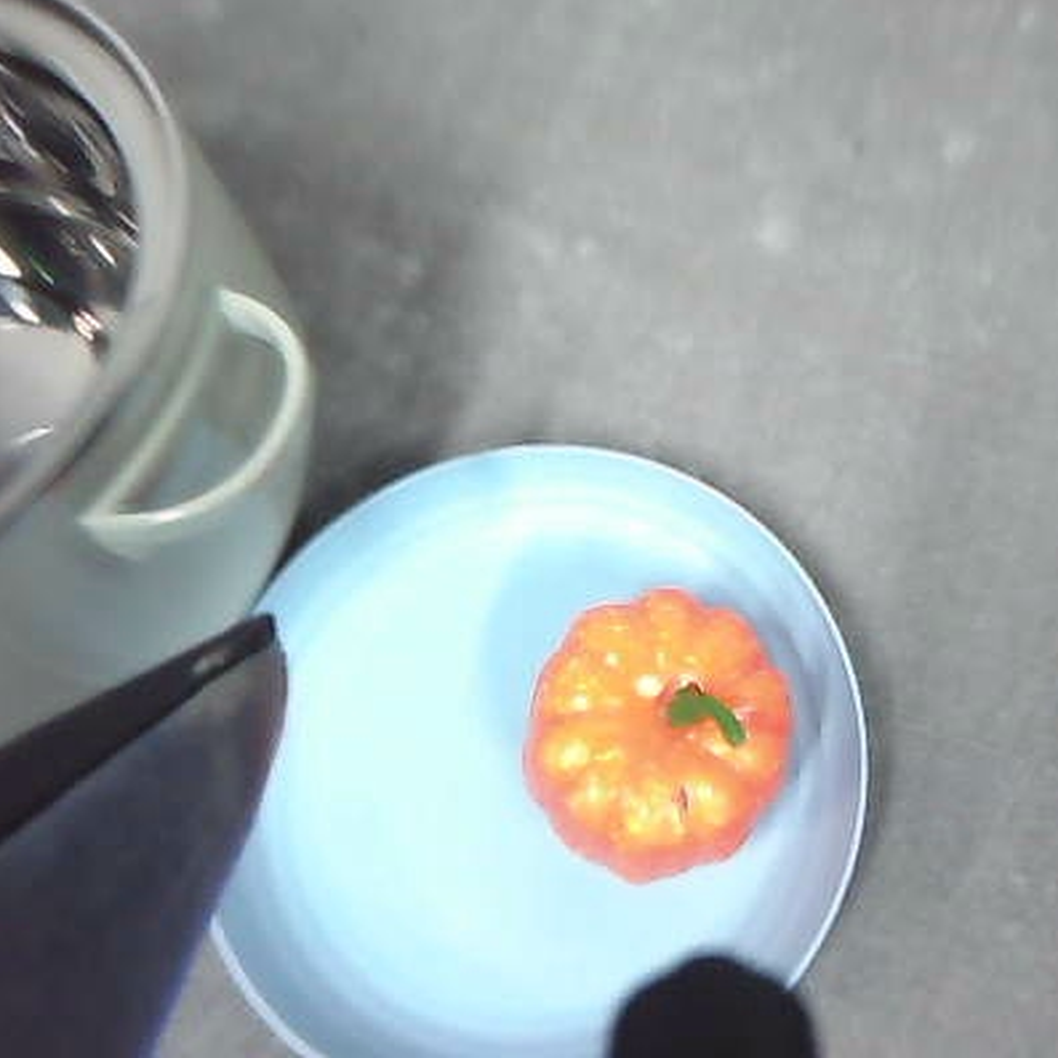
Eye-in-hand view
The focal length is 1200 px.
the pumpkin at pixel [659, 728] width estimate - 73 millimeters.
